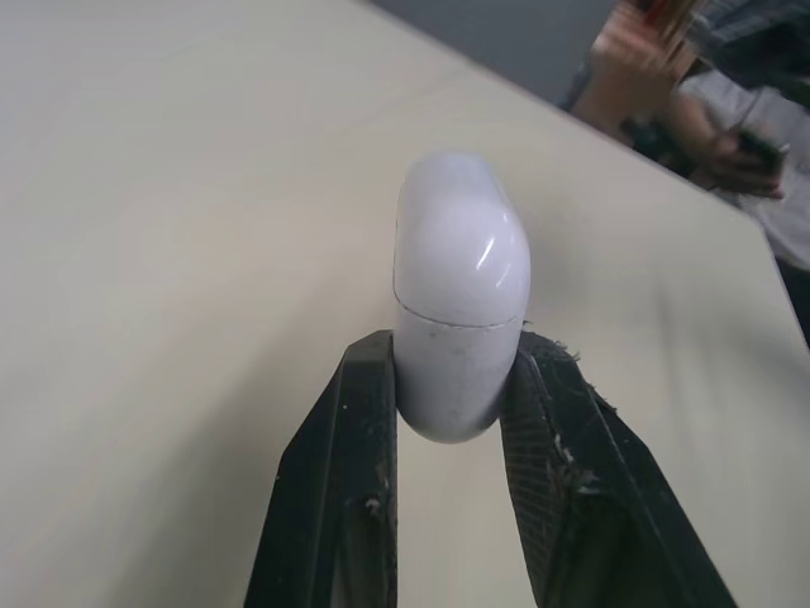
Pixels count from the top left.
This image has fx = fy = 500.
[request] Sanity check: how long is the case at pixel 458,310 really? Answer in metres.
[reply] Looks like 0.048m.
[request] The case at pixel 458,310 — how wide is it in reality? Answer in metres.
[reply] My estimate is 0.020m.
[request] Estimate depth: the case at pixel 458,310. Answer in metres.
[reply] About 0.071m.
